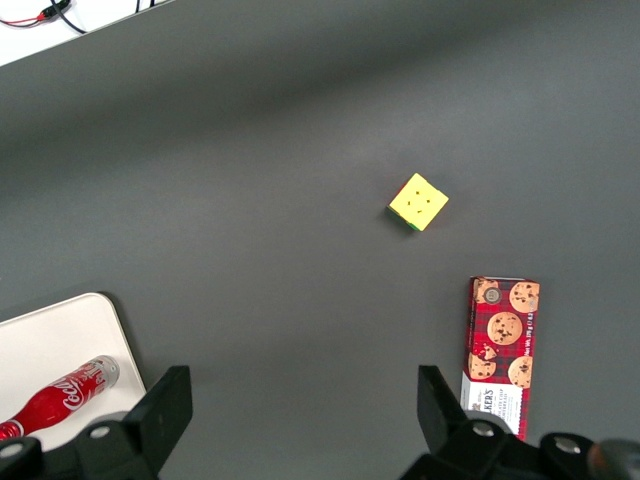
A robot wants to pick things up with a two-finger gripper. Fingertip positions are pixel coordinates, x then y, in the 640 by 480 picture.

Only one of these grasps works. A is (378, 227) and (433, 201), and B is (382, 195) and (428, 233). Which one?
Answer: B

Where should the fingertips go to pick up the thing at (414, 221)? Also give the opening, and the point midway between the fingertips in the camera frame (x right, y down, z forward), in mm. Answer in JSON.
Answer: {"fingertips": [[393, 186], [435, 220]], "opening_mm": 76, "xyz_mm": [126, -52, 540]}

